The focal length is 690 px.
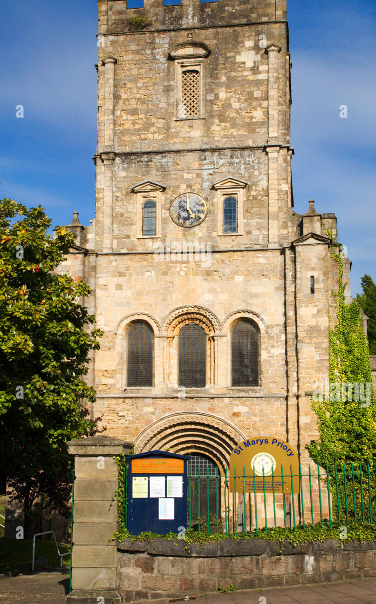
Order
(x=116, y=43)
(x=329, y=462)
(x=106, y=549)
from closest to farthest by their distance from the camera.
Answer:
(x=106, y=549) → (x=329, y=462) → (x=116, y=43)

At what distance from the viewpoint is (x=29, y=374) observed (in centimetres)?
1646

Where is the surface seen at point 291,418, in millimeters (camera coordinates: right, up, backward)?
(3221, -3631, -21824)

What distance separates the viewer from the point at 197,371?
23021 millimetres

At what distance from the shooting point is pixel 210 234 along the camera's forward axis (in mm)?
23457

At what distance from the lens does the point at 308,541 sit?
38.2ft

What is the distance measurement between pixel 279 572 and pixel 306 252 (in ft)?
41.8

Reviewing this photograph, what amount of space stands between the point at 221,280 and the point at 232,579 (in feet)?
42.5

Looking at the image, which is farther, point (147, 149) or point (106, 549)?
point (147, 149)

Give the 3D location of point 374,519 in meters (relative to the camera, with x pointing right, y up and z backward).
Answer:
(3.65, -4.27, -13.78)

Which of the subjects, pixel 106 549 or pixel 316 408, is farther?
pixel 316 408

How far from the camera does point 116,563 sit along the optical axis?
37.0ft

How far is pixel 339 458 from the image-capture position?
21266mm

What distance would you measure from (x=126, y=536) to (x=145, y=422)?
11311 mm

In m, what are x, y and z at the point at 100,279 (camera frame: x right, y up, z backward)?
(-3.02, 0.77, -23.71)

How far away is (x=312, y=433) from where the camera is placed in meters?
21.5

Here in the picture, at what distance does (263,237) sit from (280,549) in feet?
43.6

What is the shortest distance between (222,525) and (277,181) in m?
12.5

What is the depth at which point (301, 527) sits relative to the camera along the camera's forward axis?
39.3ft

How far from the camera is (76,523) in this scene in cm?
1145

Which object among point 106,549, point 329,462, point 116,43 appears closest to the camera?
point 106,549

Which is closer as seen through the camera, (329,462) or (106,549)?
(106,549)

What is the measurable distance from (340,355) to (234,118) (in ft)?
29.2
